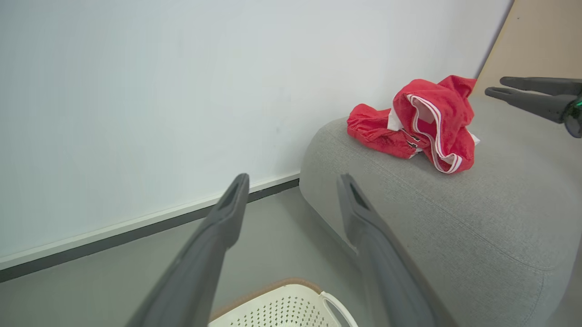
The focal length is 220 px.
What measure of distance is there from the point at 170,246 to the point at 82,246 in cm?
19.8

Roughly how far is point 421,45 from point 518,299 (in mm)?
845

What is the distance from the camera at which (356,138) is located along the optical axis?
47.2 centimetres

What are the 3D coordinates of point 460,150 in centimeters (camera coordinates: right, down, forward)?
(30.1, -4.1, 38.5)

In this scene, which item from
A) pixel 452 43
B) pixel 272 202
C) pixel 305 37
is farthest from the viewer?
pixel 452 43

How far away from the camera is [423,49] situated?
816mm

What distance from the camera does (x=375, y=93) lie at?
2.638 feet

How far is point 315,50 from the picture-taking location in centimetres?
58.0

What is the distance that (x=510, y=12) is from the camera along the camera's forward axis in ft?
3.16

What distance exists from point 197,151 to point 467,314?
24.77 inches

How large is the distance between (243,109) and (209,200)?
0.28 metres

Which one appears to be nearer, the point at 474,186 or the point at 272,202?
the point at 474,186

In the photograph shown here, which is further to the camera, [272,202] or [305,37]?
[272,202]

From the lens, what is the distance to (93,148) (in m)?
0.42

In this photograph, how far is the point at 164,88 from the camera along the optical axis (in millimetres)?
435

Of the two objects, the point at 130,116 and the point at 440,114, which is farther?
the point at 130,116

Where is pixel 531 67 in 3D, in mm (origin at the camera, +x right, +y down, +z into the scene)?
(1114, -495, 949)

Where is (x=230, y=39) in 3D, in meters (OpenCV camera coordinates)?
(-0.133, -0.285, 0.456)

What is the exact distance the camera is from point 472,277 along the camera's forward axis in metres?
0.33

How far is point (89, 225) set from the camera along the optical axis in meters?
0.49

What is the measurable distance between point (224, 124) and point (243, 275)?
382 millimetres

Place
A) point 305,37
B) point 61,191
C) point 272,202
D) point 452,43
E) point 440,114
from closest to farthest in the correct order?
point 440,114
point 61,191
point 305,37
point 272,202
point 452,43

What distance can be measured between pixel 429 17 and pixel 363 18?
1.071 ft
